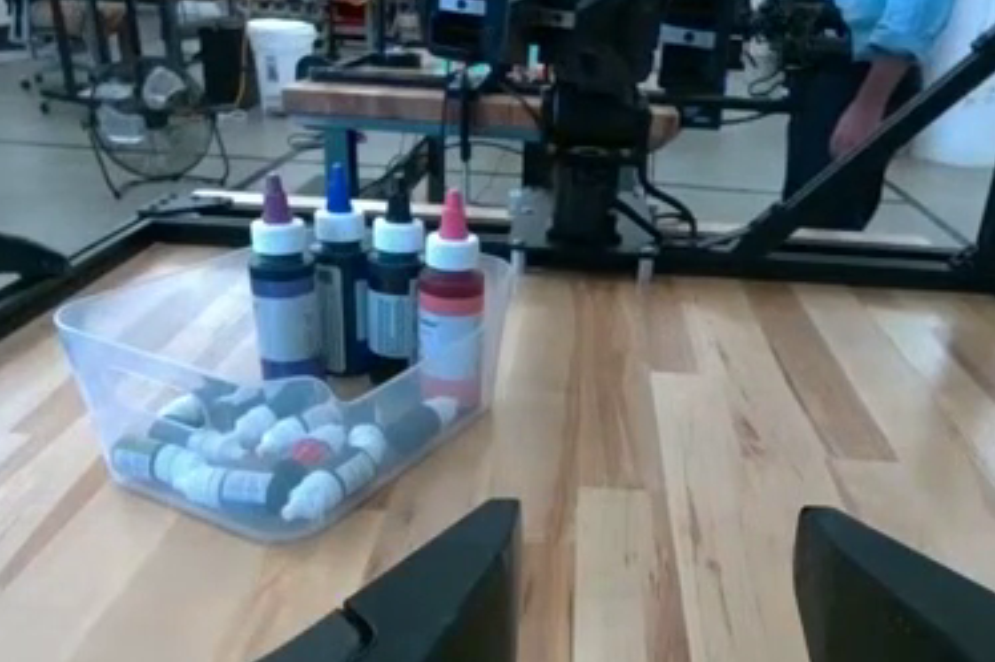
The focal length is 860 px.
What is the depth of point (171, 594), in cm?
36.0
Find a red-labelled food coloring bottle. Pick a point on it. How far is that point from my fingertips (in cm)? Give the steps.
Where the fingertips would meet: pixel (676, 549), depth ≈ 11.0 cm
Red-labelled food coloring bottle: pixel (450, 280), depth ≈ 45.9 cm
Ahead = object depth − fingertip depth = 45.9 − 11.0 = 34.9 cm
Right of the fingertips ≈ -8.8 cm
Down from the fingertips ≈ -8.2 cm
Distance = √(ahead² + right² + down²) = √(34.9² + (-8.8)² + (-8.2)²) = 36.9 cm
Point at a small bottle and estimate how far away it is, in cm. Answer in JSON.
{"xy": [280, 269], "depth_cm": 48.1}
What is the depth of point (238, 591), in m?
0.364
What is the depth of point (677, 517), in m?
0.435
